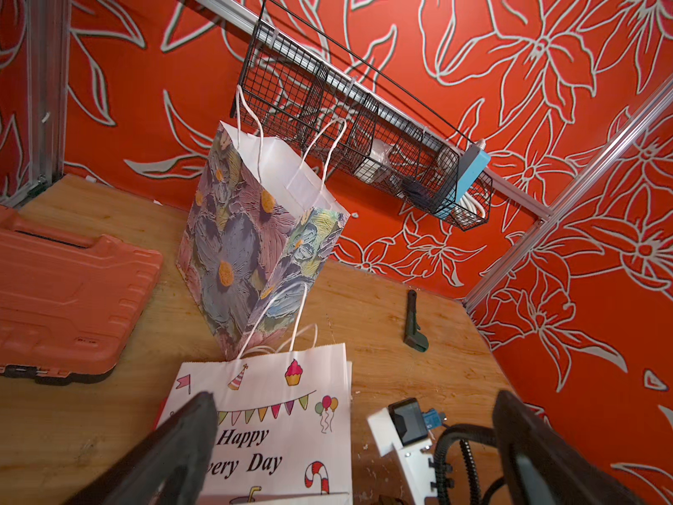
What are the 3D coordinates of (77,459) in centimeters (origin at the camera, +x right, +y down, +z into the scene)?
(-25.8, 19.3, 30.5)

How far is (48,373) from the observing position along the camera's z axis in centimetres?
31.7

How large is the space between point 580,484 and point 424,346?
66.2 centimetres

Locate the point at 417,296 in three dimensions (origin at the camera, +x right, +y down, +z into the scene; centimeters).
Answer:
(26.0, 12.7, 88.0)

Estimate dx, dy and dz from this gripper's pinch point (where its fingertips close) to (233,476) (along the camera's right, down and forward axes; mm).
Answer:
(-100, 146, 177)

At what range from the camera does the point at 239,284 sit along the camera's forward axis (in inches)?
16.00

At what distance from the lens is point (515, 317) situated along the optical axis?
2.932 feet

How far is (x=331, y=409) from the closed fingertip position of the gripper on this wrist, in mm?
232

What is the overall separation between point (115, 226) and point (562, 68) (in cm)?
99.7

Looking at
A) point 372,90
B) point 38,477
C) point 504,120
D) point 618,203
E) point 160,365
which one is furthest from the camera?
point 618,203

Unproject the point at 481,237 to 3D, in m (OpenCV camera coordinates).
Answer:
(0.470, -0.044, 0.885)

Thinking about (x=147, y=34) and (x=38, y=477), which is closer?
(x=38, y=477)

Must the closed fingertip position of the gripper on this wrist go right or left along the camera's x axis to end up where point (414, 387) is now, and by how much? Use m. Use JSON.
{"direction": "right", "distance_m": 0.161}

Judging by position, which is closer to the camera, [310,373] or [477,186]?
[310,373]

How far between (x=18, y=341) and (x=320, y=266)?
0.330 meters

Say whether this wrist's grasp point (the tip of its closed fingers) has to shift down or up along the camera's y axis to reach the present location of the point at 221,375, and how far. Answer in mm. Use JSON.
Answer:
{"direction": "down", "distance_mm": 89}

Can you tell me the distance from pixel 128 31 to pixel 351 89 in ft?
1.254

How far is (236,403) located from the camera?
322 mm

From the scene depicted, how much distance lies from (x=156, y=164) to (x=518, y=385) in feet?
3.597

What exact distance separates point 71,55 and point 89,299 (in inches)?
15.67

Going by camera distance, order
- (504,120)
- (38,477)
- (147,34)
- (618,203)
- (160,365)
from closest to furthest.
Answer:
(38,477), (160,365), (147,34), (504,120), (618,203)

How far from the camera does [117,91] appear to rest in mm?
517

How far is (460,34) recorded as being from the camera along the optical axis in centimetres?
55.2

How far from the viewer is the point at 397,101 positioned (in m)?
0.607

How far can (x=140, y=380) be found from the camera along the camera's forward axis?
0.380 metres

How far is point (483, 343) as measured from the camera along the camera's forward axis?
2.830ft

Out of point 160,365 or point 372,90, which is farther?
point 372,90
